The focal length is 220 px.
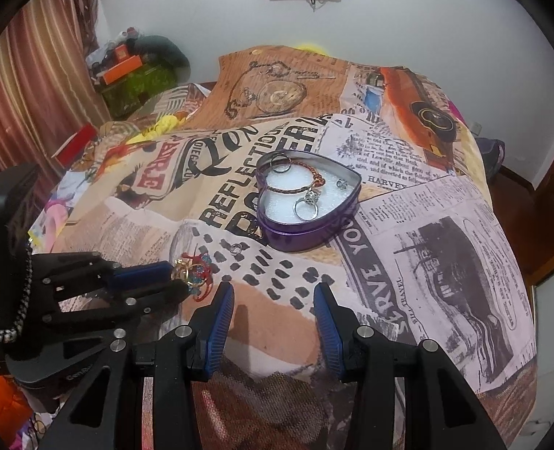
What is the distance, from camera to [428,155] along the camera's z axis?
0.260m

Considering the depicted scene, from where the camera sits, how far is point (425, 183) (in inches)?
9.03

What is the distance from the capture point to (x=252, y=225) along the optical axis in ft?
0.671

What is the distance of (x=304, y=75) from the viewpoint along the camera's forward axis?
1.682 feet

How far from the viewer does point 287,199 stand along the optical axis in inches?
7.61

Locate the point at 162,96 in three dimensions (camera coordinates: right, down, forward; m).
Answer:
(-0.583, -0.671, 0.917)

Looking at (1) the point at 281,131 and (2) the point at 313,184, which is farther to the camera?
(1) the point at 281,131

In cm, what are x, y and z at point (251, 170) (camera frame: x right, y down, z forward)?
(-2.8, -6.1, 24.9)

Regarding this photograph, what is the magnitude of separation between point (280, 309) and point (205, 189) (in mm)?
150

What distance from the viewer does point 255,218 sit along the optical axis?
209 mm

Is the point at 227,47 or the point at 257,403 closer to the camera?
the point at 257,403

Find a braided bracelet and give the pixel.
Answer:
[300,184]

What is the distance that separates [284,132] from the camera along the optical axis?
11.26 inches

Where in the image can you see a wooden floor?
(515, 190)

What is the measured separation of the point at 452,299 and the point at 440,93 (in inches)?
27.26

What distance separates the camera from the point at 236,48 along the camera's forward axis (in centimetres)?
114.2

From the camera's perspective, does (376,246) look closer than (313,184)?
Yes

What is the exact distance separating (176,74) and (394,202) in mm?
1886

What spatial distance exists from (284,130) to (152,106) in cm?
101.1
